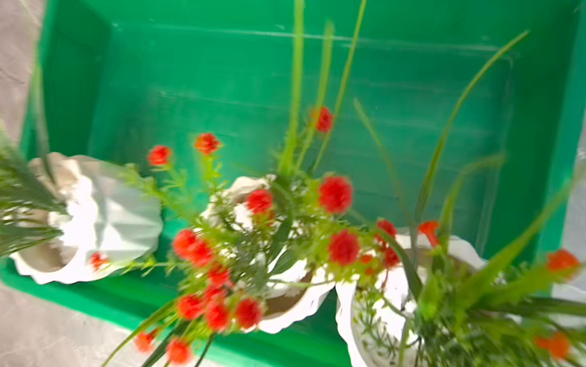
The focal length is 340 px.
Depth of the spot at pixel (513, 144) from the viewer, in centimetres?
24 centimetres.
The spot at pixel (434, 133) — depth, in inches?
10 inches.
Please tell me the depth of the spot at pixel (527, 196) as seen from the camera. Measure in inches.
8 inches.
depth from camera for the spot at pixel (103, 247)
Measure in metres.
0.23 metres.
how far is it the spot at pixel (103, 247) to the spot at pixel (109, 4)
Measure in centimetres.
20 centimetres.
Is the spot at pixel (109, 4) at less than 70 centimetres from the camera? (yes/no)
Yes.
